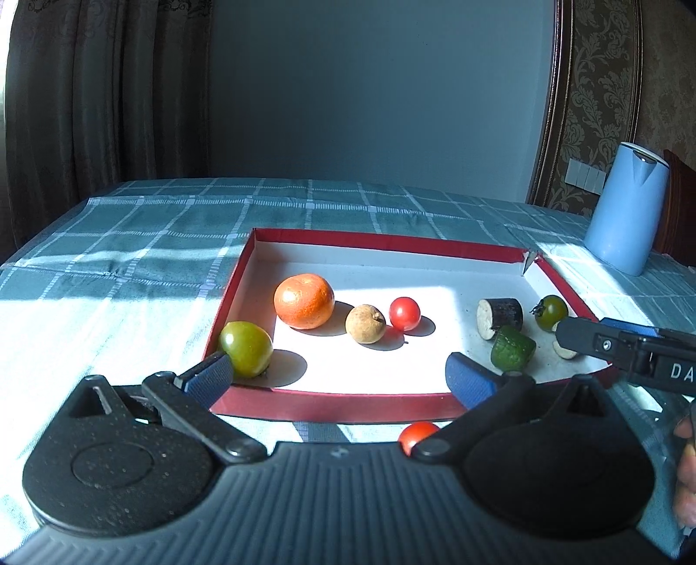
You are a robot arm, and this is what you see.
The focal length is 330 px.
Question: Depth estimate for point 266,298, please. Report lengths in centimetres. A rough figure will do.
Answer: 26 centimetres, roughly.

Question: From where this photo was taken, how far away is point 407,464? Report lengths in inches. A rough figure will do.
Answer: Point 407,464 sits about 2 inches away.

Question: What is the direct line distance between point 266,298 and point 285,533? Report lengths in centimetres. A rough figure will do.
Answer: Around 23 centimetres.

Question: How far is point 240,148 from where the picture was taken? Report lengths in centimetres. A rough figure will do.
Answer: About 114 centimetres.

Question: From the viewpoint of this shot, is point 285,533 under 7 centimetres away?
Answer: Yes.

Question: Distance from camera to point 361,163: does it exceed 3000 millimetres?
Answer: No.

